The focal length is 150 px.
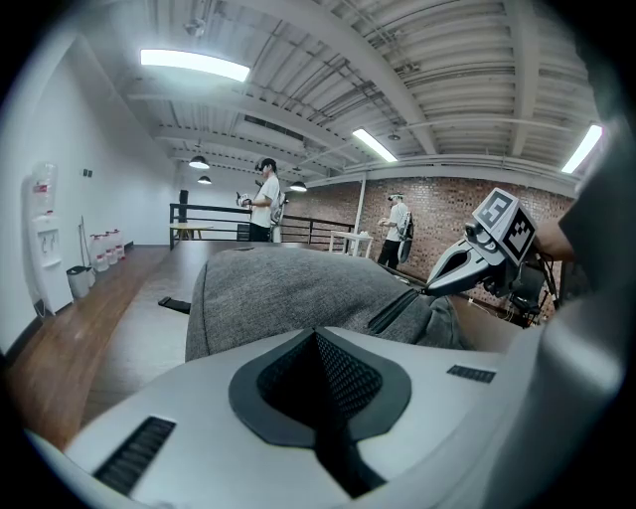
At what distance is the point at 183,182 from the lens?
4.299 metres

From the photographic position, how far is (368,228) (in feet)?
14.092

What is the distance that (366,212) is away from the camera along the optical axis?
171.12 inches

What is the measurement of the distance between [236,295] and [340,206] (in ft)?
17.603

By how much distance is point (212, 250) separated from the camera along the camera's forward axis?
60.8cm

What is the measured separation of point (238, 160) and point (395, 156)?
17.624 feet

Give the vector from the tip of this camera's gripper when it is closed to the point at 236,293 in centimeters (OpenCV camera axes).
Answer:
(-7.8, -1.4, 1.4)

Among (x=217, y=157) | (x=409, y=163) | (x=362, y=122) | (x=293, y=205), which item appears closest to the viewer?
(x=362, y=122)

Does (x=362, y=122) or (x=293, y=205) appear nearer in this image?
(x=362, y=122)

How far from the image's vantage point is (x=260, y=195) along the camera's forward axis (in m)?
1.681

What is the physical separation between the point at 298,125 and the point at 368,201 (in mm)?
2848

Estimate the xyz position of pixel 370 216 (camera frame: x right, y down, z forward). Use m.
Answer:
(1.700, -1.027, 4.241)

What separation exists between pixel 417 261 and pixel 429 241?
1.888 feet

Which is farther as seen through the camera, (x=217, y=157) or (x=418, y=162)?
(x=217, y=157)

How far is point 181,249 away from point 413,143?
14.351ft

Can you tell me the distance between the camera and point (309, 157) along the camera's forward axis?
162.55 inches

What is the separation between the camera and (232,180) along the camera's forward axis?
16.894 ft

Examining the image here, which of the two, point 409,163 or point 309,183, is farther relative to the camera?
point 309,183

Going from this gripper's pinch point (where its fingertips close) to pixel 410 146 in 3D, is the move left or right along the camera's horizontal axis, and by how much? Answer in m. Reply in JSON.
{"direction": "right", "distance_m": 2.354}

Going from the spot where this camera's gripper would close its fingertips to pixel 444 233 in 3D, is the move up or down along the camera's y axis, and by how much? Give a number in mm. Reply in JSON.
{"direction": "up", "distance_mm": 442}

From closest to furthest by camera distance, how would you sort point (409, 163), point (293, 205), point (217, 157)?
point (409, 163) < point (217, 157) < point (293, 205)

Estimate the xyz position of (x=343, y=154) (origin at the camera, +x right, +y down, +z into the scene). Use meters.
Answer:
(0.785, -2.512, 3.472)

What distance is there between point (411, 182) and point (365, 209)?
61.09 inches

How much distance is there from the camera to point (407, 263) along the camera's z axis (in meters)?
3.385

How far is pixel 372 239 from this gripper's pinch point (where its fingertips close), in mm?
3466

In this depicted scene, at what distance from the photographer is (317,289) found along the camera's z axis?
0.140 meters

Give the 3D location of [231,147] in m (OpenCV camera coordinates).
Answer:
(-2.376, -2.978, 3.485)
